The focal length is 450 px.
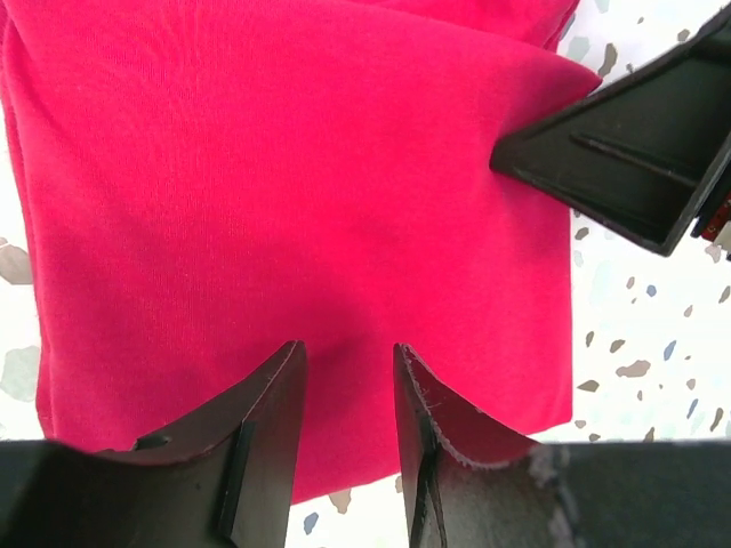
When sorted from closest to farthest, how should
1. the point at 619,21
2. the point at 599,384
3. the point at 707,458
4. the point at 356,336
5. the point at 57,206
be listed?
1. the point at 707,458
2. the point at 57,206
3. the point at 356,336
4. the point at 619,21
5. the point at 599,384

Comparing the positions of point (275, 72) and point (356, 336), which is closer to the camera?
point (275, 72)

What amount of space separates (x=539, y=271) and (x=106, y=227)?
179 mm

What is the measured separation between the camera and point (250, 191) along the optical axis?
0.498 ft

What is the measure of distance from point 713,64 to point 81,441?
230mm

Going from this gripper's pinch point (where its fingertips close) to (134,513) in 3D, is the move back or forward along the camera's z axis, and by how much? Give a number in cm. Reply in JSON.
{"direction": "back", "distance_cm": 10.4}

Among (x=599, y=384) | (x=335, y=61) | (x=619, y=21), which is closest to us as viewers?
(x=335, y=61)

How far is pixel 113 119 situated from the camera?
0.13m

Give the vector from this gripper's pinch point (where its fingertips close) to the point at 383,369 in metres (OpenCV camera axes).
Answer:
(0.012, 0.013, 0.035)

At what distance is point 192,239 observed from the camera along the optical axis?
147mm

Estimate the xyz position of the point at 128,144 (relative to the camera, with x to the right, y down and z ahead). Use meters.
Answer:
(-0.075, -0.041, 0.136)

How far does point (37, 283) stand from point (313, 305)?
8.9cm

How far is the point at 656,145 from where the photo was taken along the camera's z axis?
5.79 inches

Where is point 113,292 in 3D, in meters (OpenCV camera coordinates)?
(-0.083, 0.005, 0.141)

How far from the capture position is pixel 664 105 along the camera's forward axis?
14.3 centimetres

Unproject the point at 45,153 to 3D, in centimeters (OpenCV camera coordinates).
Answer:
(-9.7, -3.7, 13.0)

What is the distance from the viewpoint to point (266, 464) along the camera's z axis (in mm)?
87

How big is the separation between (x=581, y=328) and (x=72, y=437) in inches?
9.94

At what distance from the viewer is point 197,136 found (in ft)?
0.47

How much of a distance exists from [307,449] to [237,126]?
122mm

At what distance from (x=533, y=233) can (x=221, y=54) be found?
14.9 centimetres

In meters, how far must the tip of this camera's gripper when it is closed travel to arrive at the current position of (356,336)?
0.03

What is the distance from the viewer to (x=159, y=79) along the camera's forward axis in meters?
0.14

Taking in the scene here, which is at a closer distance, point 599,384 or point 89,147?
point 89,147

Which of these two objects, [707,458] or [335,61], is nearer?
[707,458]

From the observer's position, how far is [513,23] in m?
0.19

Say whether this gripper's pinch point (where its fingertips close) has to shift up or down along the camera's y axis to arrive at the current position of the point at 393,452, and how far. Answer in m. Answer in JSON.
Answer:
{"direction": "down", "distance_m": 0.051}
